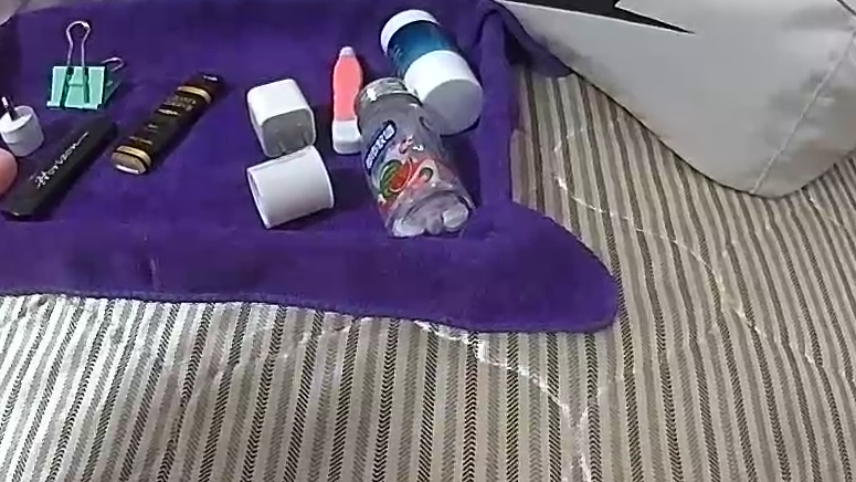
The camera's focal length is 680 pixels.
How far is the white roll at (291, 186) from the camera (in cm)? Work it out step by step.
Real size ≈ 3.4 cm
Endpoints: (254, 199), (328, 174)
Size in the image = sqrt((328 - 254)^2 + (199 - 174)^2) = 78 px
Distance = focal length * real size / size in the image = 680 * 3.4 / 78 = 29.6 cm
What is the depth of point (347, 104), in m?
0.342
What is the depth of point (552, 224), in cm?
25.7
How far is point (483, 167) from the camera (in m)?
0.286
